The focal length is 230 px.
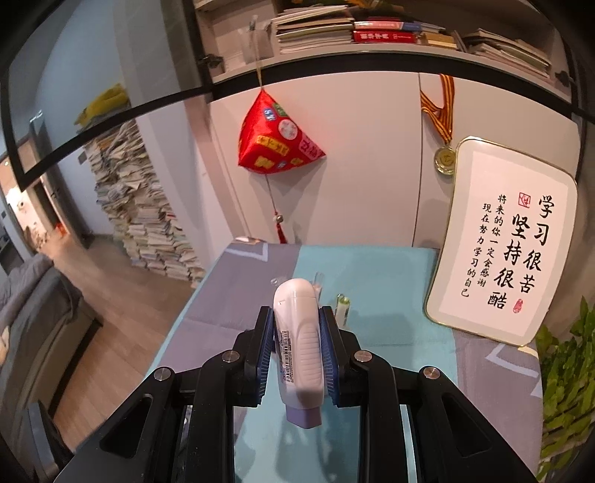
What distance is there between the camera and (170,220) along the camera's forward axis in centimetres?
92.0

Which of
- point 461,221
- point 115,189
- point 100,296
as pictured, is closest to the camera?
point 461,221

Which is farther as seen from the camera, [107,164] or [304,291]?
[107,164]

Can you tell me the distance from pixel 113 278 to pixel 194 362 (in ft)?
5.738

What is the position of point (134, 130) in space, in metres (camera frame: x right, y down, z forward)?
(-0.615, -0.471, 0.621)

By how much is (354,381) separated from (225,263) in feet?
1.341

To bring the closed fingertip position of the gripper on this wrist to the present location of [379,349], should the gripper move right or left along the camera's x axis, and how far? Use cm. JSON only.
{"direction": "right", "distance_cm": 10.5}

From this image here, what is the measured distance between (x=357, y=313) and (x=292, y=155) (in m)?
0.337

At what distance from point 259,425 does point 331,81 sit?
0.603 meters

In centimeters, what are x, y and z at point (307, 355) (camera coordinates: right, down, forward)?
(0.6, 4.7, 9.9)

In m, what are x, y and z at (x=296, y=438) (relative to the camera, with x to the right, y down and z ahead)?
(0.000, 0.205, 0.193)

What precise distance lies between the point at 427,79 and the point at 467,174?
0.297 m

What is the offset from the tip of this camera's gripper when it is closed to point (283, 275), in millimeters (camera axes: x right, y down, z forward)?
(-23, 1, 262)

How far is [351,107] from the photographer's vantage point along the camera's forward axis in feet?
1.348

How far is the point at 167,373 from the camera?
63mm

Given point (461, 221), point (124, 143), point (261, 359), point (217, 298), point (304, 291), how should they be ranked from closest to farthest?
point (261, 359) → point (304, 291) → point (461, 221) → point (217, 298) → point (124, 143)

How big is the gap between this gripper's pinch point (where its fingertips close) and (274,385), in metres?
0.176

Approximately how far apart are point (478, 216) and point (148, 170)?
1004 mm

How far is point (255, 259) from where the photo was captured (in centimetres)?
43.8

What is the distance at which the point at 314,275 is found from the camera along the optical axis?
1.241 feet

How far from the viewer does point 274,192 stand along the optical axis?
62.8 centimetres

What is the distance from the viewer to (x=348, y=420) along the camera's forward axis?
0.200 meters

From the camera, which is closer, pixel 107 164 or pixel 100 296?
pixel 107 164

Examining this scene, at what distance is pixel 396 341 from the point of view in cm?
26.1

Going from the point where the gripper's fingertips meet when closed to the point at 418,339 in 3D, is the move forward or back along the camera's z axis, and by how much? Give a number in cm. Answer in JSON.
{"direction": "forward", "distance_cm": 12.5}

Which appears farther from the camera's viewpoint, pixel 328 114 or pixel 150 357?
pixel 150 357

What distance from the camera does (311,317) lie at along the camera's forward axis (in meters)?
0.107
